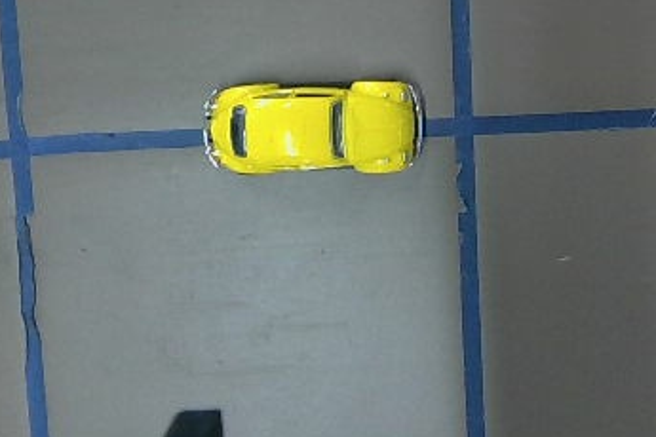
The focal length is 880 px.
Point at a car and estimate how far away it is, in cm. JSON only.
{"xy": [364, 126], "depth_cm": 44.1}
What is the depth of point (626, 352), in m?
0.48
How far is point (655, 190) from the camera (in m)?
0.47
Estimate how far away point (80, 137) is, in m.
0.48
